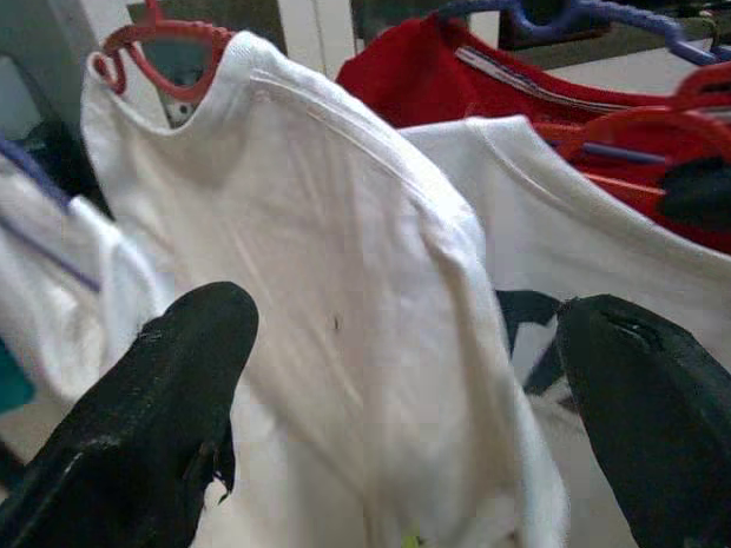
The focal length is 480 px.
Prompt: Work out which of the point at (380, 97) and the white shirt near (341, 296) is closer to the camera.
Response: white shirt near (341, 296)

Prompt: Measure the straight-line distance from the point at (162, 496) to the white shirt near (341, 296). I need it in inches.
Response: 7.1

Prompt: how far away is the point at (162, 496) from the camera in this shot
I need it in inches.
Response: 2.5

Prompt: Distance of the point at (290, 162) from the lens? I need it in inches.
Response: 8.3

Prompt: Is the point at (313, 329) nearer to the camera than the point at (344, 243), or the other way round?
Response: point at (344, 243)

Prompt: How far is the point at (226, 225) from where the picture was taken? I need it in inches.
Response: 10.7

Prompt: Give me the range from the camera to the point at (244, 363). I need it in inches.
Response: 3.9

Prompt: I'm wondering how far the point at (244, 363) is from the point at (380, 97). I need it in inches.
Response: 10.7

